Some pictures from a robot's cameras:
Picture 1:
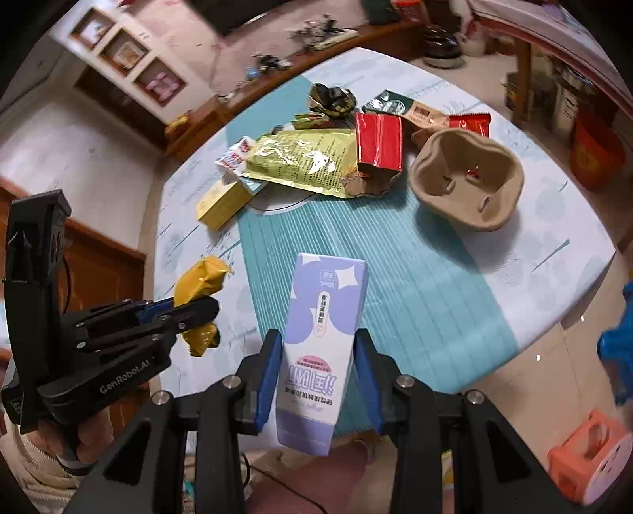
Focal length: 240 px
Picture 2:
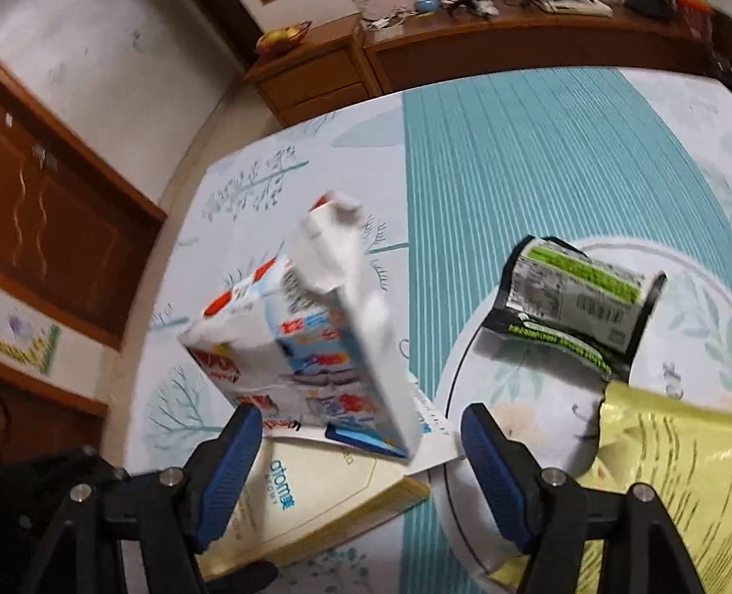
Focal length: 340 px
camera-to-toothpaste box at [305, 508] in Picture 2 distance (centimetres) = 11.6
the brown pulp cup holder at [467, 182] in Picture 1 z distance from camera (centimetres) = 20.1
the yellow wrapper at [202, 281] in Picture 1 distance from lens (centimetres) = 14.9
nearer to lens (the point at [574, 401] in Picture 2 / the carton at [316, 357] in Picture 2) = carton at [316, 357] in Picture 2
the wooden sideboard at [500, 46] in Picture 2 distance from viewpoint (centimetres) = 103.9
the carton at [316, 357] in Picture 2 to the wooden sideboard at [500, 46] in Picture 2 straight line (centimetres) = 152.2
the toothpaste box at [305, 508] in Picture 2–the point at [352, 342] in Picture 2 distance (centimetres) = 7.7
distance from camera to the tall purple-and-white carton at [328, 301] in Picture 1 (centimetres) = 11.8
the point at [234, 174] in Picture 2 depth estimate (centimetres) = 33.5
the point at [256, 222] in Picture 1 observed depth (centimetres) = 31.7
